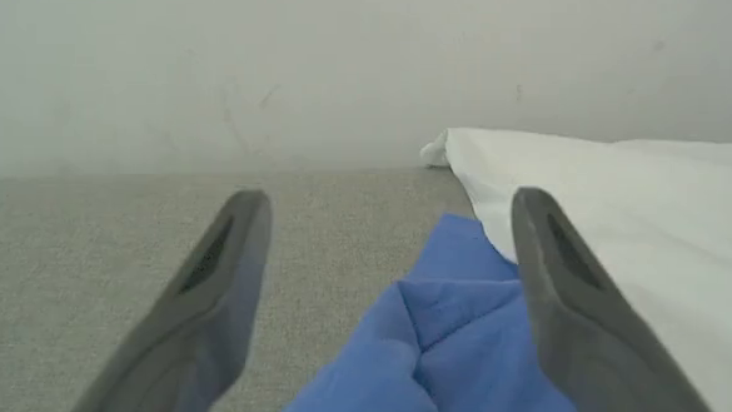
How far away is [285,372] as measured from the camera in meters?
0.268

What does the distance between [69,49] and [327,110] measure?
0.196 meters

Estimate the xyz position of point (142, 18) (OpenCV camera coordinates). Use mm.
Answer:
(-161, -135, 441)

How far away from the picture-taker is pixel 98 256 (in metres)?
0.351

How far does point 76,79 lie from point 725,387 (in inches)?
18.24

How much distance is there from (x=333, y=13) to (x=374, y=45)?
40 mm

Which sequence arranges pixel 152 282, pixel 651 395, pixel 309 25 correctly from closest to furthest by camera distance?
pixel 651 395, pixel 152 282, pixel 309 25

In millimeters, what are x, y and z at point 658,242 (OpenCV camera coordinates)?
(157, 20, 325)

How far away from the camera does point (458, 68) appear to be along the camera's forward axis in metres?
0.473

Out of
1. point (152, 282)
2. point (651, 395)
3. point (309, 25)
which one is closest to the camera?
point (651, 395)

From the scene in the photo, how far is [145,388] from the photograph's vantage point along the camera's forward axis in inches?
2.82

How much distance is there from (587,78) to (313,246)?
28.0cm

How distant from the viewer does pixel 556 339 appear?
8.2 cm

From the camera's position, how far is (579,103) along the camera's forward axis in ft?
1.640

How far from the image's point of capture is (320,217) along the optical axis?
378mm

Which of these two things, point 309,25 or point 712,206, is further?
point 309,25

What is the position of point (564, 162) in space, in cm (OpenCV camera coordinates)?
(12.7, -2.7, 38.5)

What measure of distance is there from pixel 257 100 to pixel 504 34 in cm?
20.0

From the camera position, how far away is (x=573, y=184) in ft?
1.218

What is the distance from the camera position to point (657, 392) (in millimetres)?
65

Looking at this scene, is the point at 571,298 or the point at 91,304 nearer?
the point at 571,298

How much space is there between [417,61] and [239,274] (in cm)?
40.2

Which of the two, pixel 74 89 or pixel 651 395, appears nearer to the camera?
pixel 651 395
